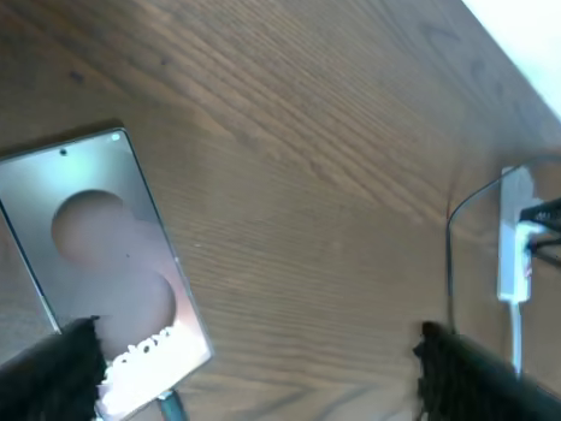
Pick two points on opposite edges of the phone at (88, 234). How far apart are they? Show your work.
Real size: about 16.1 cm
Edges: (53, 146), (154, 398)
Size in pixels = sqrt((154 - 53)^2 + (398 - 146)^2) = 271 px
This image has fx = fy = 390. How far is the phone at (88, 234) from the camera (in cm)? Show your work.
Depth = focal length * real size / size in pixels = 390 * 16.1 / 271 = 23.2 cm
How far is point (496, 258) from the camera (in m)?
0.582
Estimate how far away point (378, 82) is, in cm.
42.2
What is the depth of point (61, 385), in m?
0.075
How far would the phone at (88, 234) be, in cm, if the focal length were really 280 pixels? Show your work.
Depth = focal length * real size / size in pixels = 280 * 16.1 / 271 = 16.6 cm
